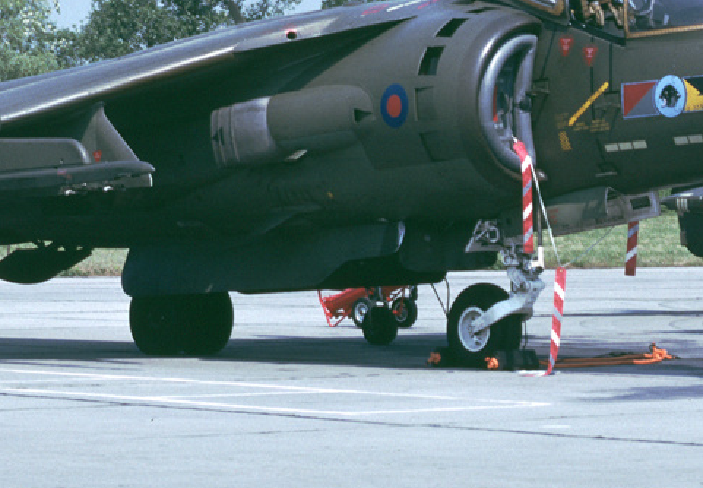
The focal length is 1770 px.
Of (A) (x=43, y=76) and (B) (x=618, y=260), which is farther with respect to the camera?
(B) (x=618, y=260)

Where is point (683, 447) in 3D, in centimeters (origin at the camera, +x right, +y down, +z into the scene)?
(167, 102, 900)

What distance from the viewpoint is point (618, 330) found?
775 inches

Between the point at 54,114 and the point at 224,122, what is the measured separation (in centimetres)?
146

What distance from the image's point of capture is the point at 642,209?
14216 mm

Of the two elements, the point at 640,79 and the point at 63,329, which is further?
the point at 63,329

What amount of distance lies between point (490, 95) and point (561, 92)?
1.88 ft

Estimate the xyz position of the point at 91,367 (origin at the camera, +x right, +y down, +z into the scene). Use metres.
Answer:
(-2.20, 1.04, 14.96)

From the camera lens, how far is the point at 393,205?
14.4 m

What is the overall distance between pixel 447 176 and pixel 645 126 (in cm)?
159

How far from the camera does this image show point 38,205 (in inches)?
641

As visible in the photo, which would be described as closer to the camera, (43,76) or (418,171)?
(418,171)

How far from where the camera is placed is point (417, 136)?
45.8 feet

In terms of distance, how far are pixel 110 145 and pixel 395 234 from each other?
101 inches

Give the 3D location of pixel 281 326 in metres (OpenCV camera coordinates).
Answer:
(-0.84, 0.99, 21.32)

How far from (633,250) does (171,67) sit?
178 inches

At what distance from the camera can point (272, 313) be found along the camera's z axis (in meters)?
24.4

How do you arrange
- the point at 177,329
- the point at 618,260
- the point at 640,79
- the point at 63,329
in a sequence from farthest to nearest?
the point at 618,260
the point at 63,329
the point at 177,329
the point at 640,79

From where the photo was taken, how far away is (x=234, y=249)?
15690mm

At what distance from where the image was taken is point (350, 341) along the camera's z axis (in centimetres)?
1861

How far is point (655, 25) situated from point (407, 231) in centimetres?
282

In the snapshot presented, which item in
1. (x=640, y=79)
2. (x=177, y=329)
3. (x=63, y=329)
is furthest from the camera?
(x=63, y=329)

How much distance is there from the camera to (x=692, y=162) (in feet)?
43.5
